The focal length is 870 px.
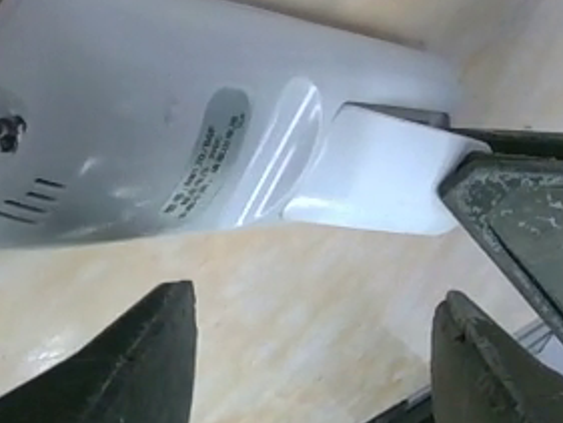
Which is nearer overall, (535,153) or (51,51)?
(51,51)

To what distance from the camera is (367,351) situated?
0.38 m

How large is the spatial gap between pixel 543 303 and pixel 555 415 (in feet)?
0.41

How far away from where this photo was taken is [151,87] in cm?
13.0

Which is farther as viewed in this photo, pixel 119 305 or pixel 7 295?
pixel 119 305

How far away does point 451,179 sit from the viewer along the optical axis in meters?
0.20

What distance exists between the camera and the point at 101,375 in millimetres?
102

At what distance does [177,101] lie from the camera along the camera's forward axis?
0.437 ft

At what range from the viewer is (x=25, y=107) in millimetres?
121

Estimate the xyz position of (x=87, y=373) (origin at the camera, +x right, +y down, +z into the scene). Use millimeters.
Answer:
(-23, 19, 102)

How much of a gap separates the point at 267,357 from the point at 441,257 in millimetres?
119

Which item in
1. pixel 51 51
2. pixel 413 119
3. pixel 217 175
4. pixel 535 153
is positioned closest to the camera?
pixel 51 51

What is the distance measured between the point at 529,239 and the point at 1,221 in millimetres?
126

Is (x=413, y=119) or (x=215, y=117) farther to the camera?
(x=413, y=119)

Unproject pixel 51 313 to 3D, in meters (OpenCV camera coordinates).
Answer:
(-0.046, 0.020, 0.175)

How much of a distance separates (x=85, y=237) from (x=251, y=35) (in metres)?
0.04

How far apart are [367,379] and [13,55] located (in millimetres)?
317

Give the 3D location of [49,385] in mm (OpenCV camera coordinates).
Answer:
(-26, 20, 99)

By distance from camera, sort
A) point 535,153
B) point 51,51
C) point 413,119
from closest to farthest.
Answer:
point 51,51 → point 413,119 → point 535,153

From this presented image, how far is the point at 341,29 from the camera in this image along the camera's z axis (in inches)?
7.60

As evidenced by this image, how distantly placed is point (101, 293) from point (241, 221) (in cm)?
4.0

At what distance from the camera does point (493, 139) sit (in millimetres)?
216

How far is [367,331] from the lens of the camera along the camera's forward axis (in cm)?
35.8
